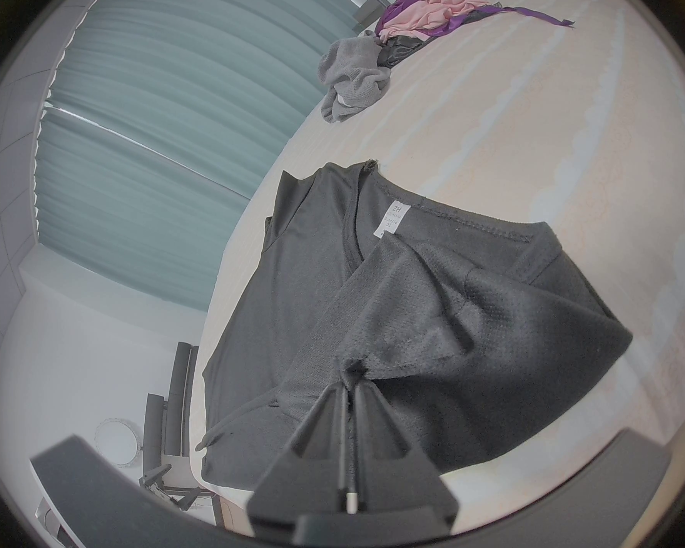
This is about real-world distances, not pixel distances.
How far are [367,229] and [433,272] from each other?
0.083 m

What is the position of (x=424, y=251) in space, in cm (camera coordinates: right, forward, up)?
(4.5, 10.4, 1.3)

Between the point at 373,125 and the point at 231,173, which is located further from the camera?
the point at 231,173

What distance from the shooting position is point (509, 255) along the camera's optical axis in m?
0.076

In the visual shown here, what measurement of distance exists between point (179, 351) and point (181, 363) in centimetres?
15.6

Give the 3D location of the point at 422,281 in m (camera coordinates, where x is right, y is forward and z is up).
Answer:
(0.039, 0.093, -0.003)

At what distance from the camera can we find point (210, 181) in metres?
1.343

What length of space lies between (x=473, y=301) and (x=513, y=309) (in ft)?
0.058

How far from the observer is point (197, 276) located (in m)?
1.941

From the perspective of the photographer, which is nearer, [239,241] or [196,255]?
[239,241]

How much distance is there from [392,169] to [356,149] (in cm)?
10.6

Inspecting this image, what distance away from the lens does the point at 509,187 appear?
0.088m

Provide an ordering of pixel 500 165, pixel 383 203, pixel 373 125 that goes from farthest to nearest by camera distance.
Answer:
pixel 373 125 → pixel 383 203 → pixel 500 165

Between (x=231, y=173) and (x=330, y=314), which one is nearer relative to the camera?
(x=330, y=314)

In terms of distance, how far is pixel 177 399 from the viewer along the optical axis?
138.7cm

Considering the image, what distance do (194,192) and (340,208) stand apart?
1791 mm

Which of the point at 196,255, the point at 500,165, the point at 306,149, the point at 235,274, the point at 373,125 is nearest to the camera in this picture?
the point at 500,165

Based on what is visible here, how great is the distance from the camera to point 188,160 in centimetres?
117.3

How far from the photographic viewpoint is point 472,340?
72mm

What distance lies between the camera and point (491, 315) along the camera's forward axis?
6.9 cm

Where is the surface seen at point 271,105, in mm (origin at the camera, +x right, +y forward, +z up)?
(-506, 1108, 1190)

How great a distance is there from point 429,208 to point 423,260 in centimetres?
4.6

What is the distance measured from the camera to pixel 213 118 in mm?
1042
